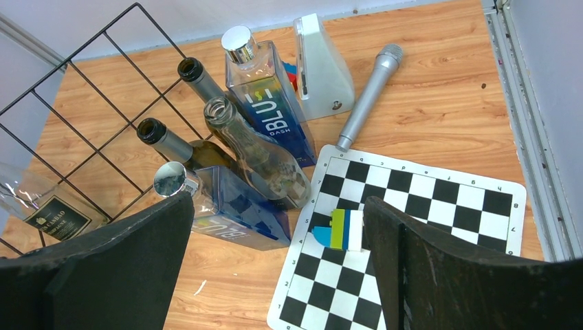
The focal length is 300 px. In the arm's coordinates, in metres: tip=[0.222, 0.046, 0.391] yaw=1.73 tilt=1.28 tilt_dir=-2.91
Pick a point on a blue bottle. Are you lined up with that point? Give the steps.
Blue bottle: at (237, 216)
Spot straight below the gripper: (341, 258)
Error right in the image: about -0.089 m
Error up in the image: about 0.027 m
Image right, in the arm's axes = (cos(yaw), sin(yaw)) = (cos(1.73), sin(1.73)) = (-0.159, 0.987)
Image up, in the arm's axes = (-sin(yaw), cos(yaw)) = (-0.987, -0.159)
Move = error right * image right + error up * image up = -0.089 * (-0.159, 0.987) + 0.027 * (-0.987, -0.159) = (-0.012, -0.092) m
Goal = tip + move = (0.222, 0.046) + (-0.012, -0.092) = (0.210, -0.046) m
Length of the move = sqrt((-0.012)^2 + (-0.092)^2) = 0.093 m
Lined up (within 0.02 m)? 0.093 >= 0.02, so no
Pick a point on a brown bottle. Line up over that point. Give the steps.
Brown bottle: at (199, 154)
Spot straight below the gripper: (341, 258)
Error right in the image: about -0.153 m
Error up in the image: about 0.114 m
Image right, in the arm's axes = (cos(yaw), sin(yaw)) = (cos(1.73), sin(1.73)) = (-0.159, 0.987)
Image up, in the arm's axes = (-sin(yaw), cos(yaw)) = (-0.987, -0.159)
Move = error right * image right + error up * image up = -0.153 * (-0.159, 0.987) + 0.114 * (-0.987, -0.159) = (-0.088, -0.169) m
Goal = tip + move = (0.222, 0.046) + (-0.088, -0.169) = (0.134, -0.123) m
Length of the move = sqrt((-0.088)^2 + (-0.169)^2) = 0.191 m
Already lined up (within 0.02 m)? 0.191 >= 0.02, so no
